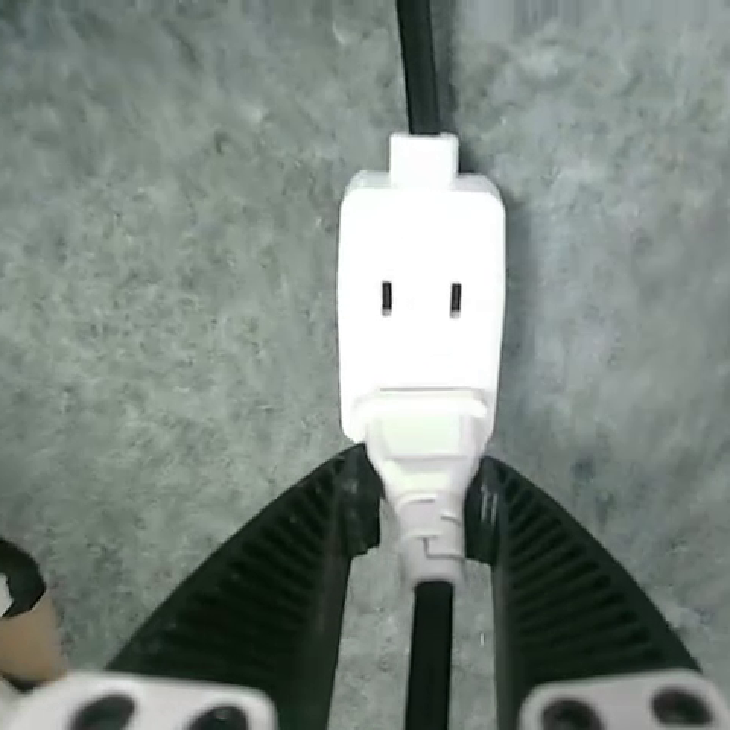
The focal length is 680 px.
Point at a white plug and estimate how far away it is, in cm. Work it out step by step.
Location: (422, 227)
Endpoints: (416, 583), (423, 137)
Size in pixels = sqrt((423 - 416)**2 + (583 - 137)**2) = 446 px
True size ~ 6.9 cm
Distance = focal length * true size / size in pixels = 680 * 6.9 / 446 = 10.5 cm
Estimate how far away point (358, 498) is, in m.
0.112
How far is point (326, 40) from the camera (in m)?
0.114
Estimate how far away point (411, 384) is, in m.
0.117
